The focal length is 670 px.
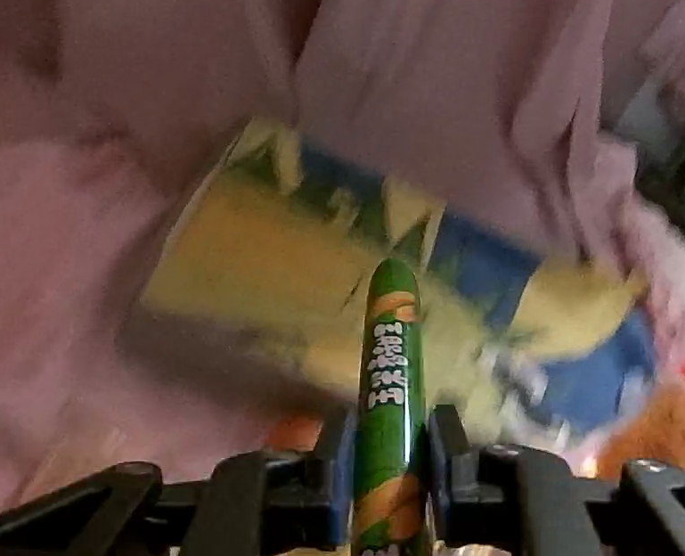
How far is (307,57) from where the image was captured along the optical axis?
20.83 inches

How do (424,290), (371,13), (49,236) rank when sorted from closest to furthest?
(49,236) → (424,290) → (371,13)

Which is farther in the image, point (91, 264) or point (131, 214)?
point (131, 214)

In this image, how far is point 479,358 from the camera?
43.0 centimetres

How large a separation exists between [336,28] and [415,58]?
3.59 inches

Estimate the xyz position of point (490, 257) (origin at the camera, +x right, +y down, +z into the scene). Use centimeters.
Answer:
(11.9, -1.7, 52.4)

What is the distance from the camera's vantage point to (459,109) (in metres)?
0.593

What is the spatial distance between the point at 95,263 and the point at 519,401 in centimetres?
26.9

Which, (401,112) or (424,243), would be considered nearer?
(424,243)

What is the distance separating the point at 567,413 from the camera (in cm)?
41.9

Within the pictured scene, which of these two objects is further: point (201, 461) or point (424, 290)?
point (424, 290)

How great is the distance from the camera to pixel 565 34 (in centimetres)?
52.5

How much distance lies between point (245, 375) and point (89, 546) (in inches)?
8.71

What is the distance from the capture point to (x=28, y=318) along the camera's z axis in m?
0.276

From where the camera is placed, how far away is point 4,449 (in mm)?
220

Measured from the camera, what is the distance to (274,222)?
0.446 m

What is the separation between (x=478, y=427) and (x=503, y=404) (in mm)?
37

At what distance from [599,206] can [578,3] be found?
0.687 feet

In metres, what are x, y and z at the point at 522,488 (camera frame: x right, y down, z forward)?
(0.025, 0.030, 0.089)

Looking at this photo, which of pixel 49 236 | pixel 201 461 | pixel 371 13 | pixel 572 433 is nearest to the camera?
pixel 201 461

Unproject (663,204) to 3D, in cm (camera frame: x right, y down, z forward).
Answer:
(37.5, -8.6, 70.9)

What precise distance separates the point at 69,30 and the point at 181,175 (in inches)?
4.97

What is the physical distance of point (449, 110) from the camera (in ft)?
1.944
